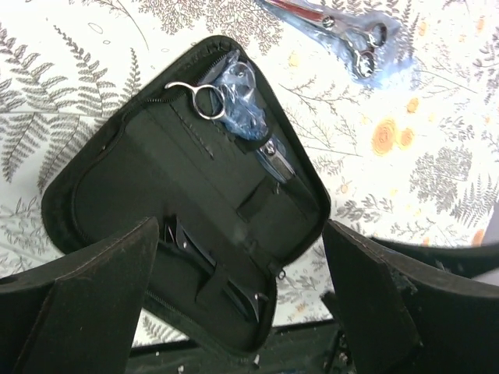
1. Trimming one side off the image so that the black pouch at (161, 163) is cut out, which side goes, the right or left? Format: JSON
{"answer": "left"}
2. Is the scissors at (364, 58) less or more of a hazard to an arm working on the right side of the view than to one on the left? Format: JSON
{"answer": "more"}
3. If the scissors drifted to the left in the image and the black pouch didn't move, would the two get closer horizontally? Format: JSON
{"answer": "yes"}
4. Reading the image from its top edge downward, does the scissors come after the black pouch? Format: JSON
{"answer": "no"}
